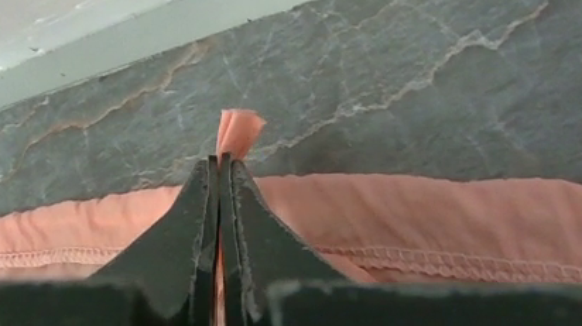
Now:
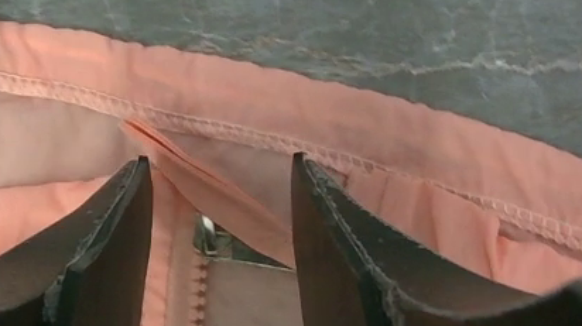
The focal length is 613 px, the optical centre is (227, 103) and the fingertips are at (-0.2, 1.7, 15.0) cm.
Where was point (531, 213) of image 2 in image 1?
[412, 252]
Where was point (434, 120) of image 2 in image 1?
[298, 187]
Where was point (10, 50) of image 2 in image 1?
[26, 233]
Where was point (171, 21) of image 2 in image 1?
[119, 171]
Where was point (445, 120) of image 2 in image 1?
[308, 183]
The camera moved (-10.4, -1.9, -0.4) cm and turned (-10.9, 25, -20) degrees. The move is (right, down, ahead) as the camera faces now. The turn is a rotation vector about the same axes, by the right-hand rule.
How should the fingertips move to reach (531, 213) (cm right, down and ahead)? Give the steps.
Match in image 1: (412, 252)
Lens distortion: small
With the camera's turn undone = (412, 252) rotated by (10.9, -25, 20) degrees = (103, 137)
Disparity in x = 103 - 531 = -428 px
Pixels from centre = 103 - 227 = -124 px
Depth = (focal length * move right - pixels from centre * move ahead) / disparity = (613 * (-10.4) - (-124) * (-0.4)) / (-428) = (-6375.2 - 49.6) / (-428) = -6424.8 / (-428) = 15.0 cm
Right of the camera = (x - centre x) * depth / focal length = (531 - 227) * 15.0 / 613 = 7.4 cm
Down from the camera = (y - centre y) * depth / focal length = (213 - 103) * 15.0 / 613 = 2.7 cm
Offset = (right, down, depth) - fingertips = (7.4, 2.7, 15.0) - (-0.2, 1.7, 15.0) = (7.6, 1.0, 0.0) cm
Would the fingertips close on that exact spot? no
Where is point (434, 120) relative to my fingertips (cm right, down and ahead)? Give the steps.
Match in image 1: (298, 187)
Lens distortion: small
With the camera's turn undone = (298, 187) rotated by (10.9, -25, 20) degrees = (14, 43)
Disparity in x = 14 - 434 = -420 px
Pixels from centre = 14 - 227 = -213 px
Depth = (focal length * move right - pixels from centre * move ahead) / disparity = (613 * (-10.4) - (-213) * (-0.4)) / (-420) = (-6375.2 - 85.2) / (-420) = -6460.4 / (-420) = 15.4 cm
Right of the camera = (x - centre x) * depth / focal length = (434 - 227) * 15.4 / 613 = 5.2 cm
Down from the camera = (y - centre y) * depth / focal length = (120 - 103) * 15.4 / 613 = 0.4 cm
Offset = (right, down, depth) - fingertips = (5.2, 0.4, 15.4) - (-0.2, 1.7, 15.0) = (5.4, -1.3, 0.4) cm
Would the fingertips close on that exact spot? no
